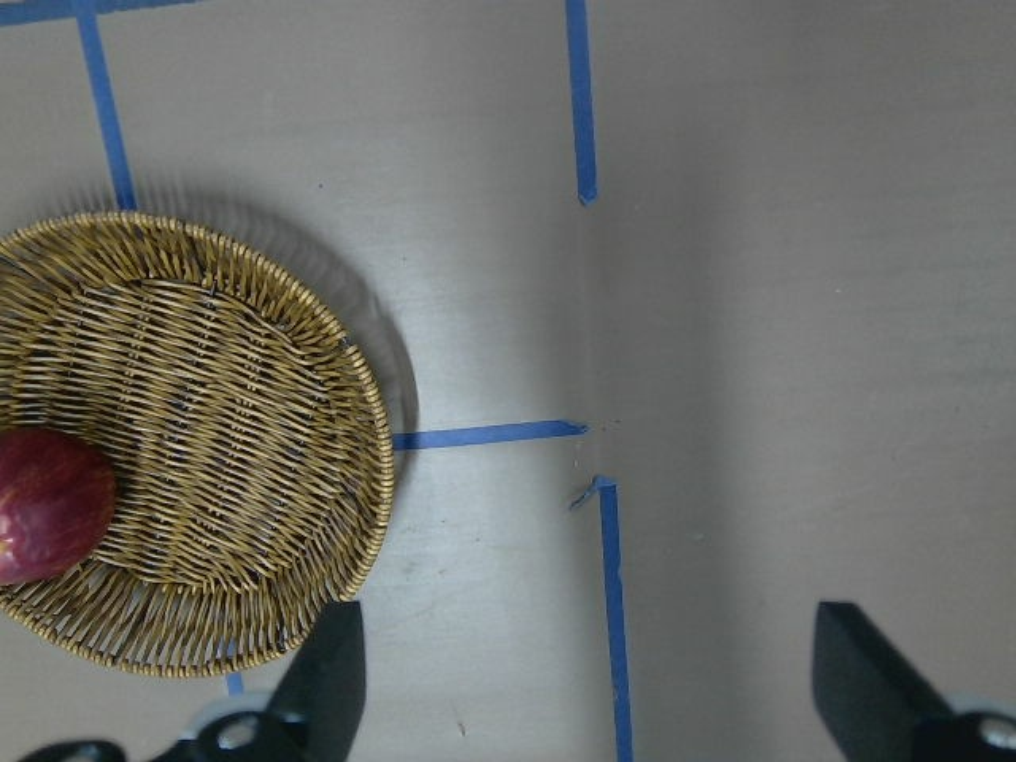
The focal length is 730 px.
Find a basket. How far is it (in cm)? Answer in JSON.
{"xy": [156, 342], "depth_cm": 38.9}
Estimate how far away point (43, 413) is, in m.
0.400
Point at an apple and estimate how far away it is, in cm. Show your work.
Position in the image: (57, 484)
Edge pixels: (57, 432), (57, 575)
Span in pixels = 575 - 432 = 143 px
Physical span ~ 7.1 cm
Distance = focal length * physical span / span in pixels = 730 * 7.1 / 143 = 36.2 cm
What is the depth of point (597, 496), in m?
0.416
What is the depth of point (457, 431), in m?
0.406
